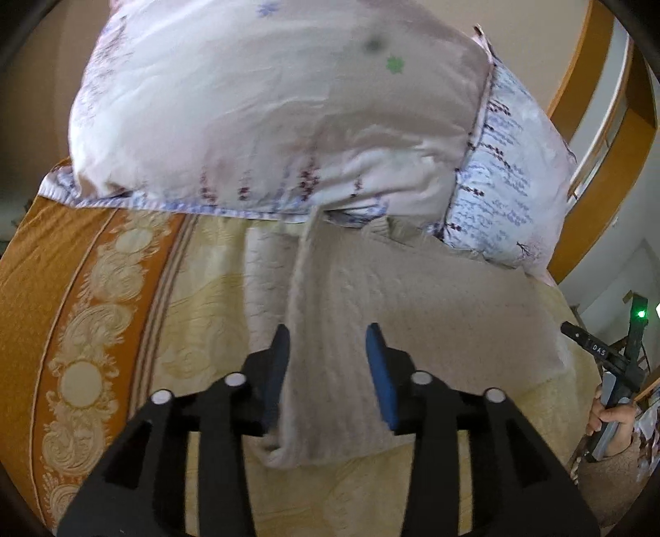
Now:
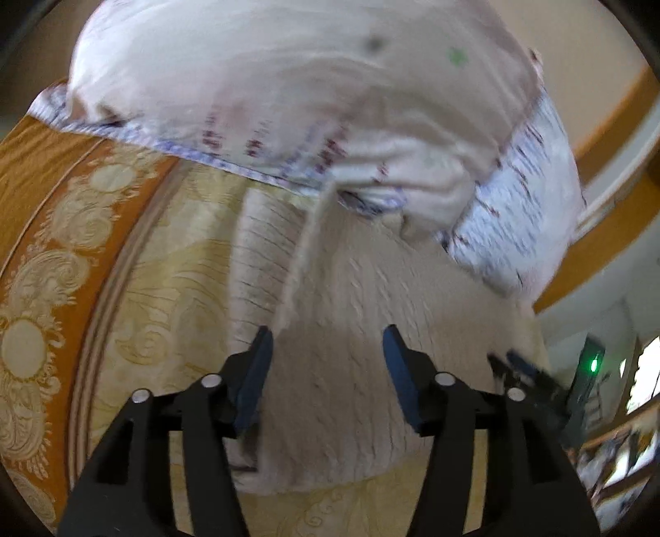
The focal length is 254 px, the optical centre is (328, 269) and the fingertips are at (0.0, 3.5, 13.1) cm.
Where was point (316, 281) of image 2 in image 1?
[314, 290]
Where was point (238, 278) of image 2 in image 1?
[250, 300]
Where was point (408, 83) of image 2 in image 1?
[356, 104]
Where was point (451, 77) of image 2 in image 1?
[395, 84]
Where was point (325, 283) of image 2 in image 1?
[322, 291]
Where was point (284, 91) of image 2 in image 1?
[255, 142]
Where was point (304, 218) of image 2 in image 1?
[297, 242]
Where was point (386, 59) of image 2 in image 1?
[330, 90]
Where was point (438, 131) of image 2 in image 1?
[399, 135]
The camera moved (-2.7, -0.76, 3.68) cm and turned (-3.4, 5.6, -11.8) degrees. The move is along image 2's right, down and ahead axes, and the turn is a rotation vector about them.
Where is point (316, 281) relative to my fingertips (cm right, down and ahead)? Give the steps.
Match in image 1: (314, 290)
Lens distortion: small
Corrected for the turn = (314, 290) rotated by (3.4, -5.6, 11.8) degrees = (287, 269)
Disparity in x = 287 - 316 = -29 px
Pixels from centre = 287 - 328 = -41 px
Depth = (focal length · move right - pixels from centre · move ahead) / disparity = (254 · (-2.7) - (-41) · 3.68) / (-29) = (-685.8 - (-150.88)) / (-29) = -534.92 / (-29) = 18.4 cm
Right of the camera = (x - centre x) · depth / focal length = (316 - 328) · 18.4 / 254 = -0.9 cm
Down from the camera = (y - centre y) · depth / focal length = (281 - 269) · 18.4 / 254 = 0.9 cm
From the fingertips = (right, down, depth) - fingertips = (-0.9, 0.9, 18.4) - (0.0, 3.5, 13.1) = (-0.9, -2.6, 5.3) cm
Between the fingers? no
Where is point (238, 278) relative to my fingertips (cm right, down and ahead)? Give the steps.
Match in image 1: (250, 300)
Lens distortion: small
Corrected for the turn = (250, 300) rotated by (3.4, -5.6, 11.8) degrees = (219, 266)
Disparity in x = 219 - 238 = -19 px
Pixels from centre = 219 - 328 = -109 px
Depth = (focal length · move right - pixels from centre · move ahead) / disparity = (254 · (-2.7) - (-109) · 3.68) / (-19) = (-685.8 - (-401.12)) / (-19) = -284.68 / (-19) = 15.0 cm
Right of the camera ≈ -5.6 cm
Down from the camera ≈ 0.5 cm
From the fingertips = (right, down, depth) - fingertips = (-5.6, 0.5, 15.0) - (0.0, 3.5, 13.1) = (-5.6, -3.0, 1.9) cm
Between the fingers? no
